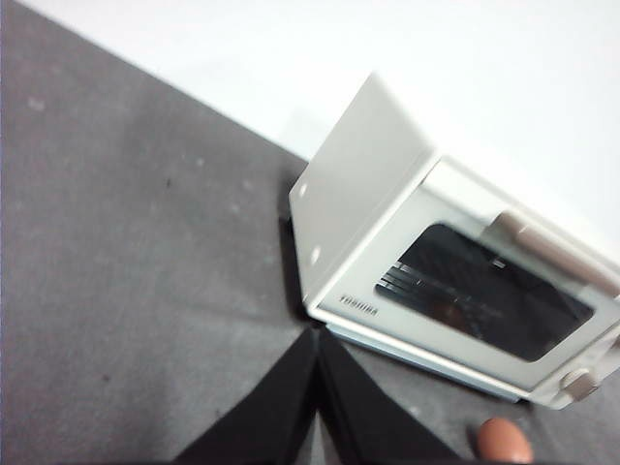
Question: How far do I shift left or right to line up with the egg? (in cm) Round it. Reply in plain English.
Answer: With respect to the gripper tips, the lateral displacement of the egg is 17 cm right.

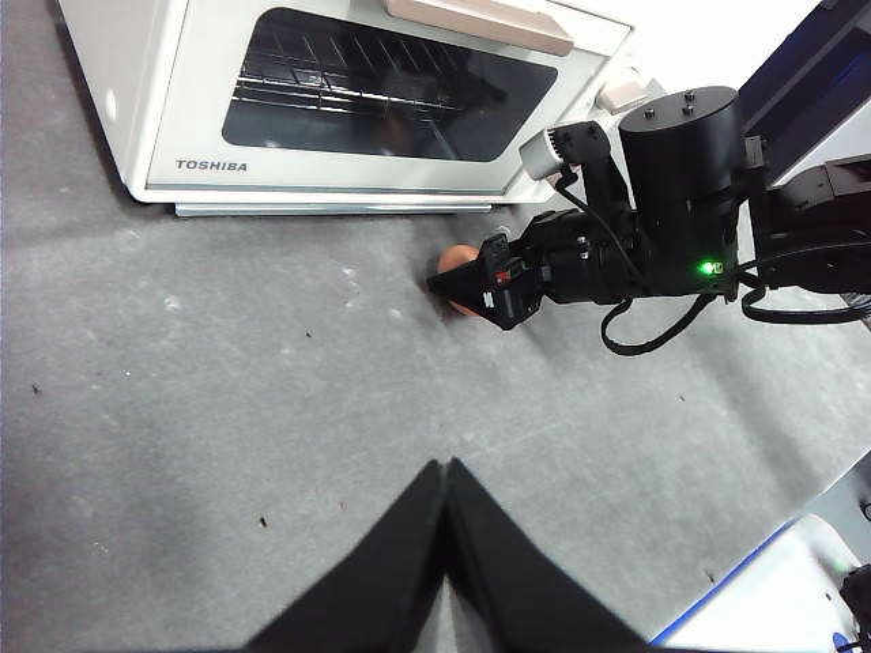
Question: How far do I shift left or right to line up with the handle? (in cm) Round it. Reply in plain English.
Answer: With respect to the gripper tips, the lateral displacement of the handle is 3 cm right.

